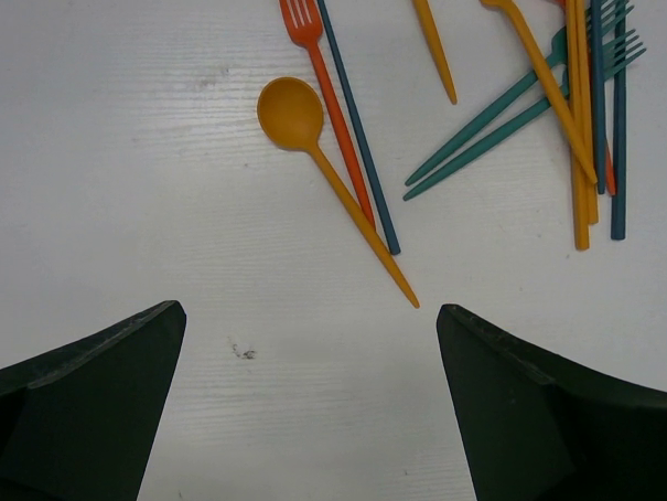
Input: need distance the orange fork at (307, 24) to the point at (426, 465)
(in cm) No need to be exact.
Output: Approx. 31 cm.
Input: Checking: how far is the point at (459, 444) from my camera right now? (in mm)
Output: Approx. 307 mm.
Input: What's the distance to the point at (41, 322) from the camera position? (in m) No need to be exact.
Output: Approx. 0.29 m.
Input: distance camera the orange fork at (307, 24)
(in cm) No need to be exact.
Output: Approx. 28 cm.
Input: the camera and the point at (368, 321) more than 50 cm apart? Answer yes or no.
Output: No.
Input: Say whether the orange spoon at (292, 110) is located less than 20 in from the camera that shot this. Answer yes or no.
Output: Yes.
